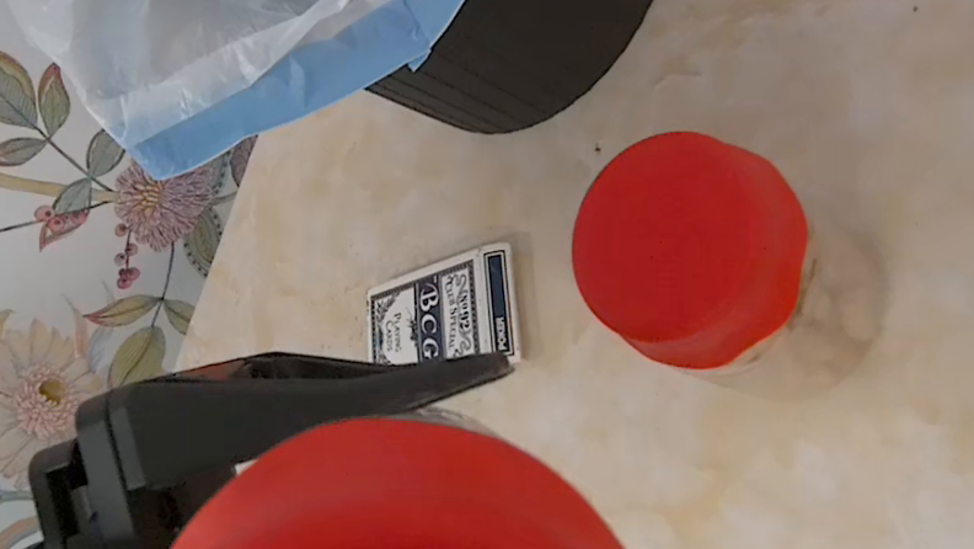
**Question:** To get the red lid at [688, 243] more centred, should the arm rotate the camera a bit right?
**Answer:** Yes.

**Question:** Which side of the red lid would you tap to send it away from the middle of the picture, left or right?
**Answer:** Left.

